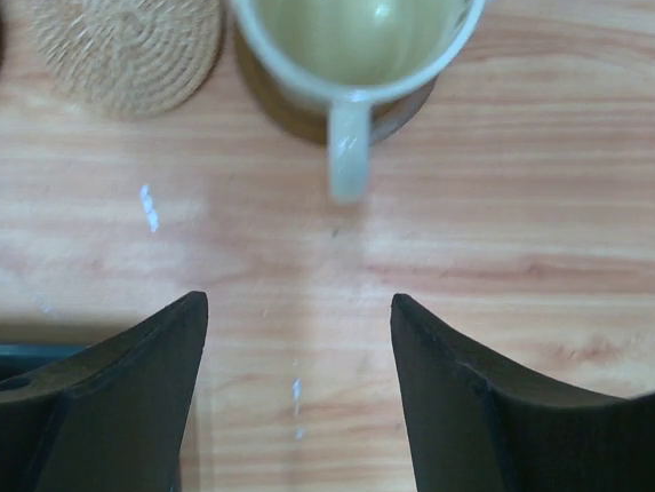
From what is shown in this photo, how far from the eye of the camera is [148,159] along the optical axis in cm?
24.6

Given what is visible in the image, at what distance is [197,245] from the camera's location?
0.847ft

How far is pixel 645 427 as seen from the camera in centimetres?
4.1

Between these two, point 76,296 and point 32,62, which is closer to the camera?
point 32,62

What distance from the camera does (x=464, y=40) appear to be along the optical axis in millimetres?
142

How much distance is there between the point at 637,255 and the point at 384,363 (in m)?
0.17

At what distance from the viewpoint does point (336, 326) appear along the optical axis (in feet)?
0.90

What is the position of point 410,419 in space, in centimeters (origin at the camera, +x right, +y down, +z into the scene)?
(2.3, 4.7, 12.1)

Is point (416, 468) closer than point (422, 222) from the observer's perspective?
Yes

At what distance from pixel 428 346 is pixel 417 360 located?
0.01 metres

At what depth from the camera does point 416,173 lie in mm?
255

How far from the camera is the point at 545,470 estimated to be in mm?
57

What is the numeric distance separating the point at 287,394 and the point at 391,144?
0.545 ft

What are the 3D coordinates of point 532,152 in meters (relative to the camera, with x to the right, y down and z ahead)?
(0.117, -0.053, 0.255)

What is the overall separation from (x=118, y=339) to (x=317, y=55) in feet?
0.62

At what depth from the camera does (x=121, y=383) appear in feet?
0.27

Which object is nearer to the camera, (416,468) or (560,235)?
(416,468)
